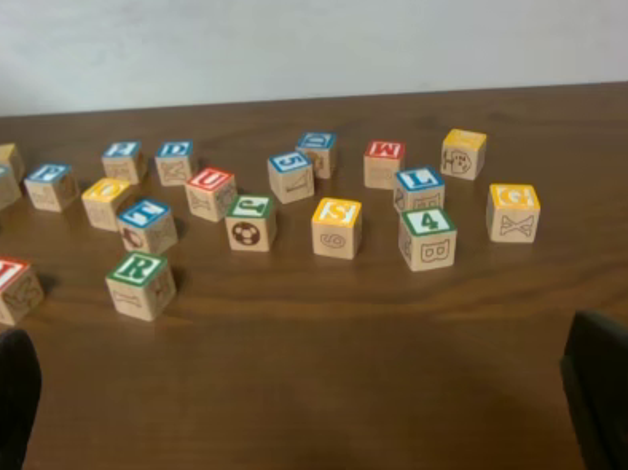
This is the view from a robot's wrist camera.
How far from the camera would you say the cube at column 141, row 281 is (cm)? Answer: 32.0
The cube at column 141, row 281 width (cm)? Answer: 4.6
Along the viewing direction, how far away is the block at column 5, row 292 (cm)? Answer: 32.7
